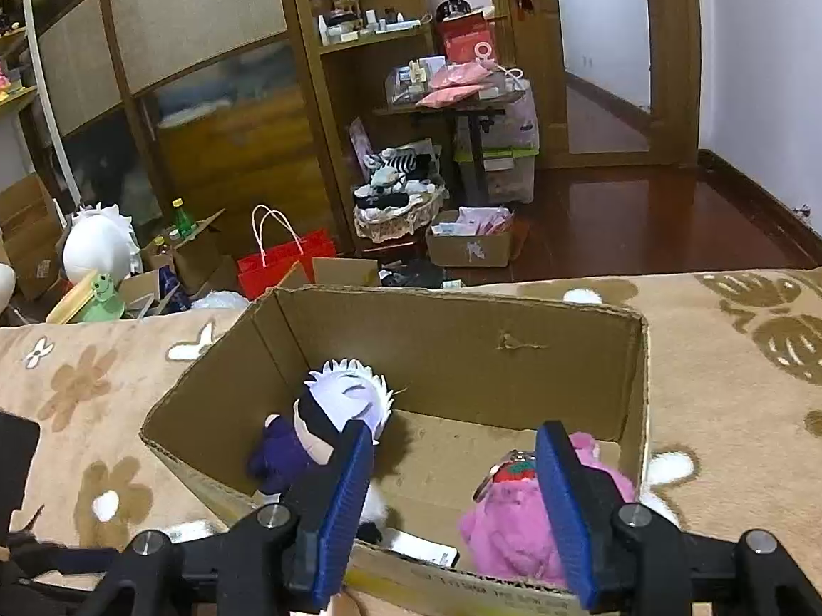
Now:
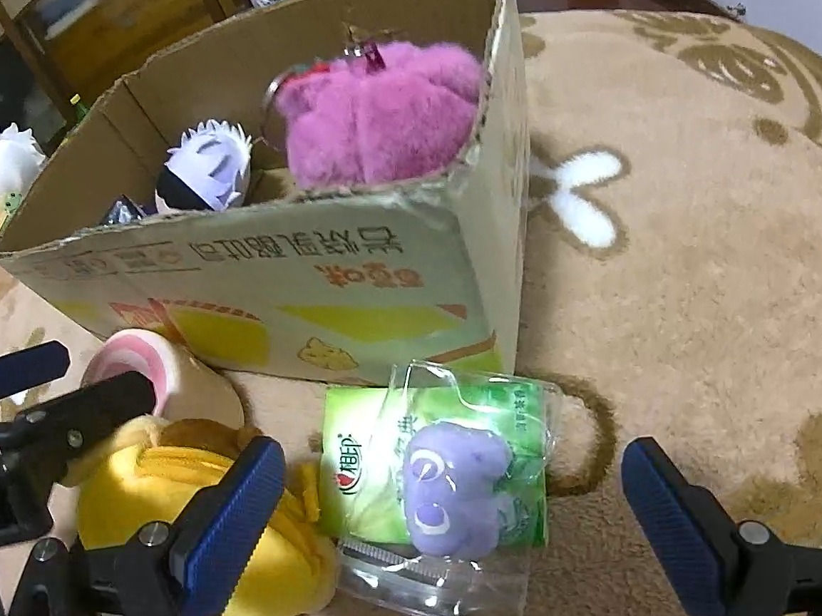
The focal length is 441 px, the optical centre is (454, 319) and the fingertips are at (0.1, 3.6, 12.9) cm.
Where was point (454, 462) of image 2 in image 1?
out of view
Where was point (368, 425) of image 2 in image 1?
out of view
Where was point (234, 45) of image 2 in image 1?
[393, 308]
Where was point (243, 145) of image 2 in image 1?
[384, 396]
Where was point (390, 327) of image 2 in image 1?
out of view
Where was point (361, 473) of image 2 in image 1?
out of view
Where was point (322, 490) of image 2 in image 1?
out of view
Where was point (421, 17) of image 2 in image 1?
[567, 340]
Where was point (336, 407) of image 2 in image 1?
out of view
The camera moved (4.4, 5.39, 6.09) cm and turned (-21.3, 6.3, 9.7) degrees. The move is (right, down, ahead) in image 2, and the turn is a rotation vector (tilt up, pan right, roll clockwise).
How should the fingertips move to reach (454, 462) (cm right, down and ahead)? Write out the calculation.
Match in image 1: out of view, so can't triangulate
Depth: about 11.4 cm
Right of the camera: about 0.0 cm
Down from the camera: about 3.9 cm
From the fingertips = (right, down, depth) - fingertips = (0.0, 3.9, 11.4) - (0.1, 3.6, 12.9) = (-0.1, 0.3, -1.5) cm
Between the fingers? yes
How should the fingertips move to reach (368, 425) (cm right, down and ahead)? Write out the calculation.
Match in image 1: out of view, so can't triangulate
Depth: about 13.7 cm
Right of the camera: about -2.8 cm
Down from the camera: about 3.4 cm
From the fingertips = (right, down, depth) - fingertips = (-2.8, 3.4, 13.7) - (0.1, 3.6, 12.9) = (-2.9, -0.2, 0.8) cm
Between the fingers? maybe
